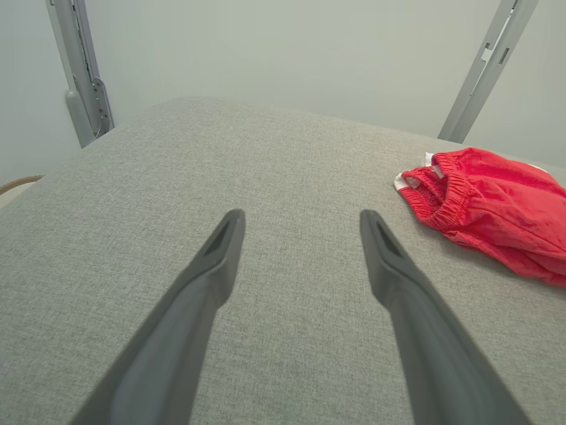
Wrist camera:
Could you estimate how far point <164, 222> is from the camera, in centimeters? approx. 24.7 centimeters
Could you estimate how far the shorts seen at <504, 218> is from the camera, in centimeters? approx. 22.2 centimeters
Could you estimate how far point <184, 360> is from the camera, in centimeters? approx. 6.2 centimeters
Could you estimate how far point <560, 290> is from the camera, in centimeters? approx. 23.3 centimeters
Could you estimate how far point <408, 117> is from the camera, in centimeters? approx. 74.8 centimeters
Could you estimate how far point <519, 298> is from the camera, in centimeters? approx. 22.5 centimeters
